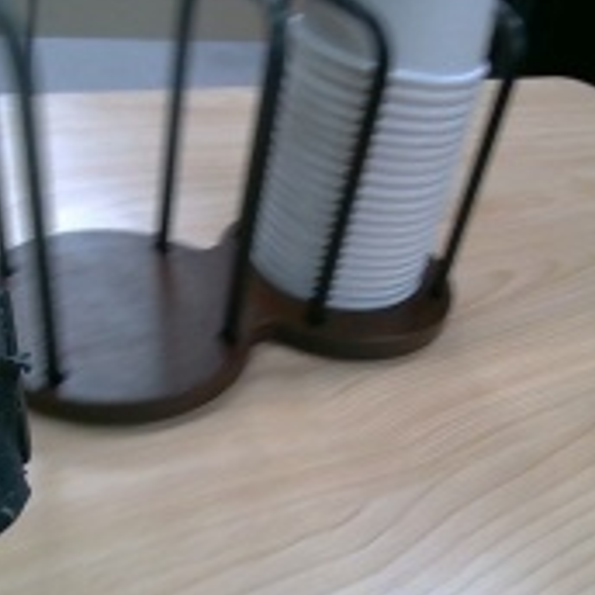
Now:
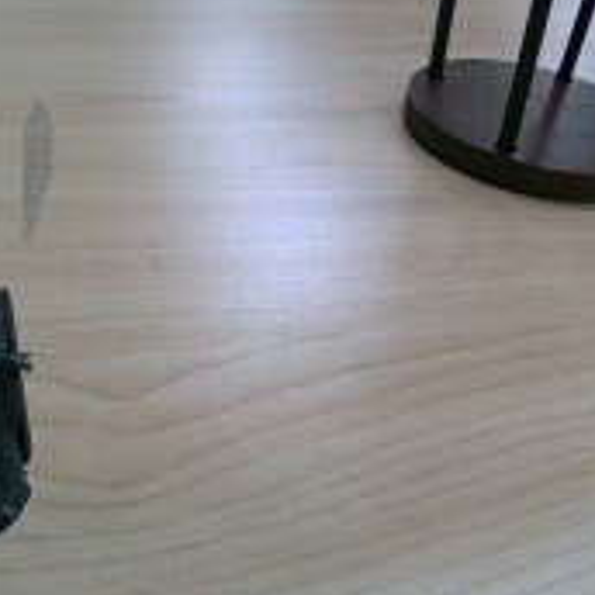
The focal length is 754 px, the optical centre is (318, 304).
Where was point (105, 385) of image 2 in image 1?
out of view
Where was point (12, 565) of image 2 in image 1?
out of view
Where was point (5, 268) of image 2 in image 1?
out of view
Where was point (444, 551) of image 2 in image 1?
out of view
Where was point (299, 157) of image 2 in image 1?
out of view
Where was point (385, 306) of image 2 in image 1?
out of view
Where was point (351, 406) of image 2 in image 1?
out of view
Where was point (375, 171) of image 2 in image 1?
out of view
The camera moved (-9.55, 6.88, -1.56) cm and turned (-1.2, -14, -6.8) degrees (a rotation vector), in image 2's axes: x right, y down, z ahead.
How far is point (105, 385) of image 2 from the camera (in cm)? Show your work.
Match in image 1: out of view, so can't triangulate
Depth ≈ 17.6 cm
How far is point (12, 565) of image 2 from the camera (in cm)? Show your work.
Match in image 1: out of view, so can't triangulate
Depth ≈ 13.8 cm
